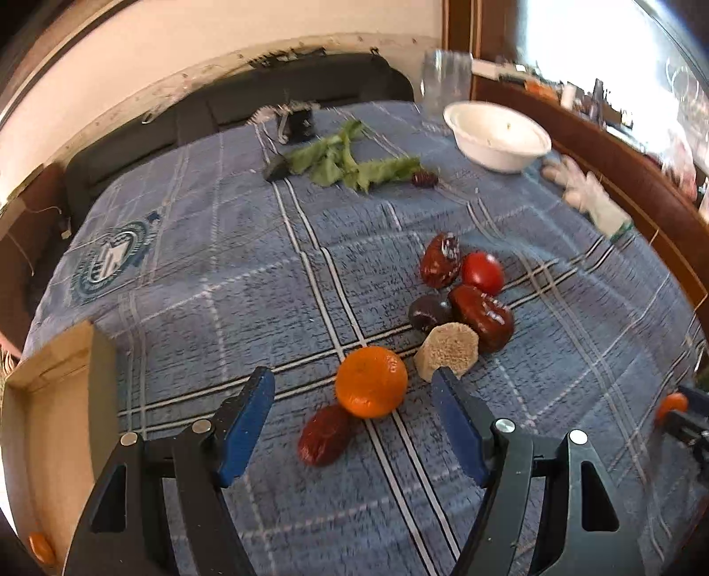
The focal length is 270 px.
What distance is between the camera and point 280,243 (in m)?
0.206

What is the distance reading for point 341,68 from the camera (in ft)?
2.835

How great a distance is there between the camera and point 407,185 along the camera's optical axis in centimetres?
25.7

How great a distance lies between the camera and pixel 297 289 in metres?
0.174

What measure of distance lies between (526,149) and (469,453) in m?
0.382

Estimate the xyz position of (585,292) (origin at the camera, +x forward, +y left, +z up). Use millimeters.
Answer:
(163, -190, 5)

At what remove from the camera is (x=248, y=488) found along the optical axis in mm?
107

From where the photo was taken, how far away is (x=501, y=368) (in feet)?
0.463

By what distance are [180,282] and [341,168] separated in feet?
0.671

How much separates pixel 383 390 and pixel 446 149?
0.327 m

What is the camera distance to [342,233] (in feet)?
0.670

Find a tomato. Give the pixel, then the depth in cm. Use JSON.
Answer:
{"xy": [483, 272], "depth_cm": 16.0}

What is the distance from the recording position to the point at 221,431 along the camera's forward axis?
69 millimetres

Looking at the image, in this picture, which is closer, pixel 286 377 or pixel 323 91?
pixel 286 377

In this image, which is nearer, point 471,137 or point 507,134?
point 471,137

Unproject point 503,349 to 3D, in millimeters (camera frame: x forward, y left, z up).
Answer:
(149, -93, -31)

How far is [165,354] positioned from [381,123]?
44.0 cm

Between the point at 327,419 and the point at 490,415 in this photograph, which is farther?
the point at 327,419
